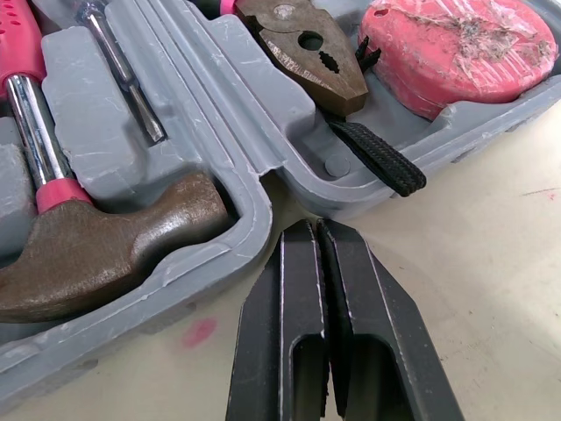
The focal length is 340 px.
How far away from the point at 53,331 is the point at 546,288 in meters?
0.135

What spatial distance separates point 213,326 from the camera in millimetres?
96

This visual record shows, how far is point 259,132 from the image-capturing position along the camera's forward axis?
99mm

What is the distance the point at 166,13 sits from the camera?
0.383 feet

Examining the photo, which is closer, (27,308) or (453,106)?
(27,308)

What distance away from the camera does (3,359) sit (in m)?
0.068

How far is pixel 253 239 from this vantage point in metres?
0.081

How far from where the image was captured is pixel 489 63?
0.112 metres

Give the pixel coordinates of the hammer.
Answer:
(106, 253)

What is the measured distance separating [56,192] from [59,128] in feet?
0.071

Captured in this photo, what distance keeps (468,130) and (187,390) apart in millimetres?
111

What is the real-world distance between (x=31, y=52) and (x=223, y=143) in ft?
0.254

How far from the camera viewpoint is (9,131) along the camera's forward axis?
10.4cm

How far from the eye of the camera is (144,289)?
0.076 meters

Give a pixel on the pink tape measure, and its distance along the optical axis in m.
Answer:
(456,48), 0.115 m

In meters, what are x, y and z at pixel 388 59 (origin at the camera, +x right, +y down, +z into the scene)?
(0.038, -0.053, 0.118)

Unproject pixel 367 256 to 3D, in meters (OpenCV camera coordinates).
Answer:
(0.021, 0.011, 0.079)
